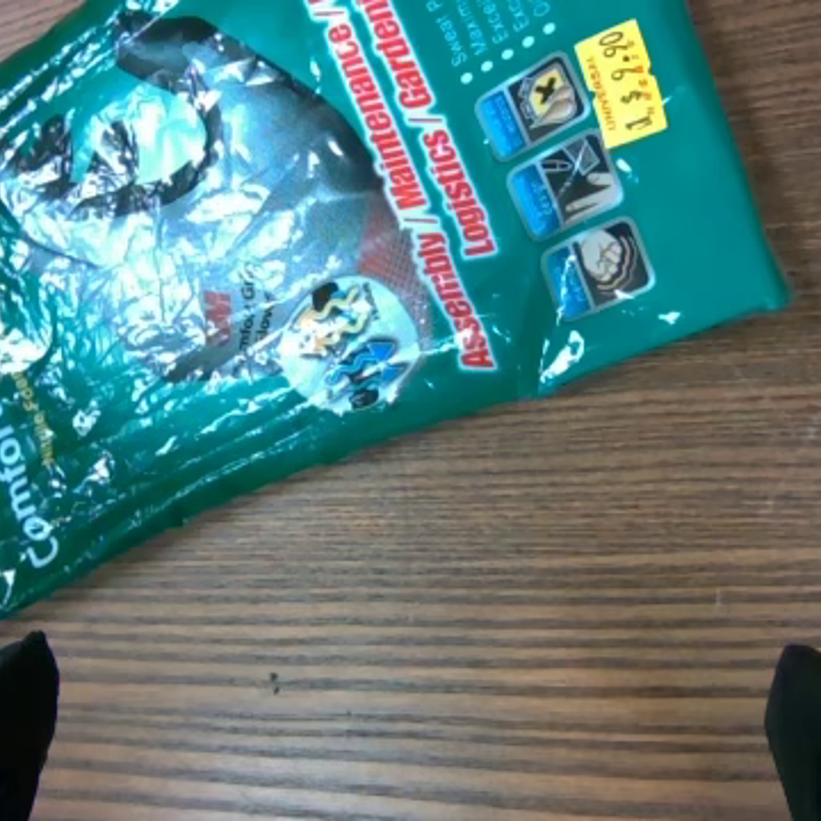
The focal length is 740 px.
As seen in the photo, from the yellow label seen at (x=614, y=58) the gripper is off to the left.
Which way the green pouch seen at (x=274, y=229) moves to reach the yellow label seen at (x=614, y=58), left or right in the image: right.
Sliding the yellow label seen at (x=614, y=58) over to the green pouch seen at (x=274, y=229) would move it in the image in this vertical direction: down.
